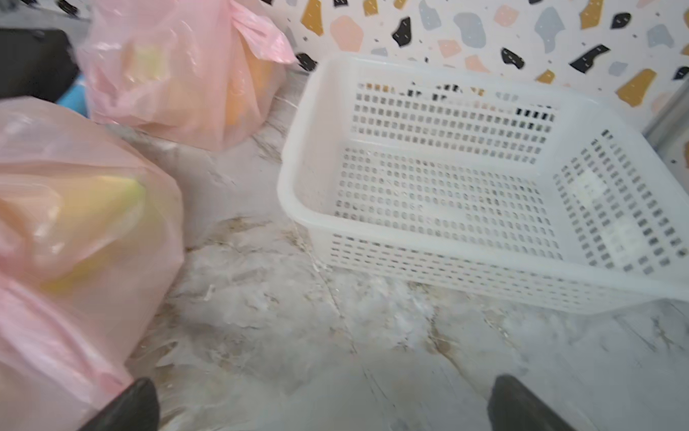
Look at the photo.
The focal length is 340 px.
Q1. How much extra depth does the point at (661, 36) have over the point at (401, 342)?
A1. Around 0.153 metres, I think.

Q2. Say whether the point at (17, 197) is located less than 0.3 metres from the camera that shot this. (Y/N)
A2. Y

Q3. checking depth order, the point at (271, 200) or the point at (306, 313) nearer the camera?
A3. The point at (306, 313) sits closer.

